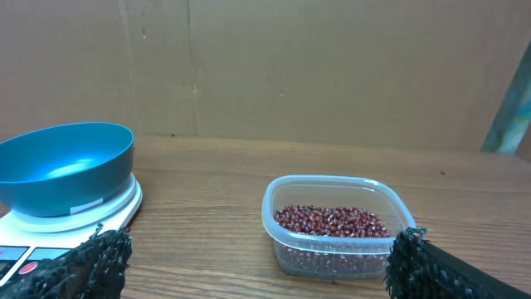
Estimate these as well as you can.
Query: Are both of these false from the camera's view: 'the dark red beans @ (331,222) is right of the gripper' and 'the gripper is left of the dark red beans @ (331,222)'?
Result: no
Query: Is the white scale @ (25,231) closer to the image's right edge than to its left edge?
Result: no
